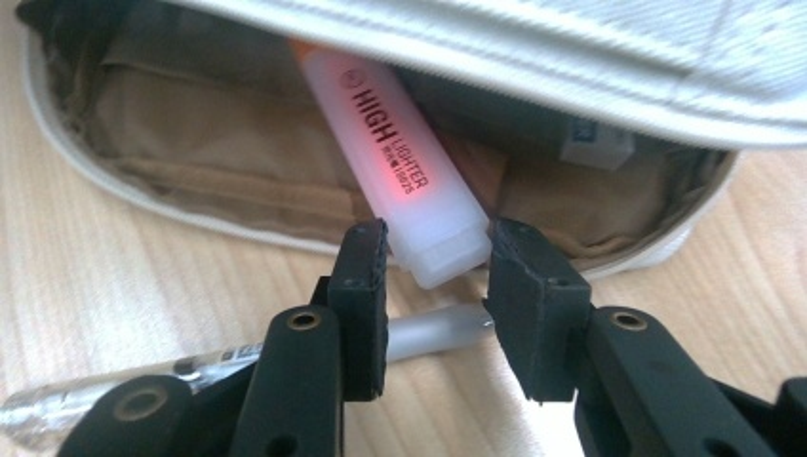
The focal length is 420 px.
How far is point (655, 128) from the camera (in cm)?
6.9
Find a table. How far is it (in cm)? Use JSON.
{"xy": [115, 277], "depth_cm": 12.6}
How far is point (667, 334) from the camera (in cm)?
6.5
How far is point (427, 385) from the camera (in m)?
0.11
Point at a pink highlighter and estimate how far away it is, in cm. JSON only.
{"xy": [400, 162], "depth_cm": 9.9}
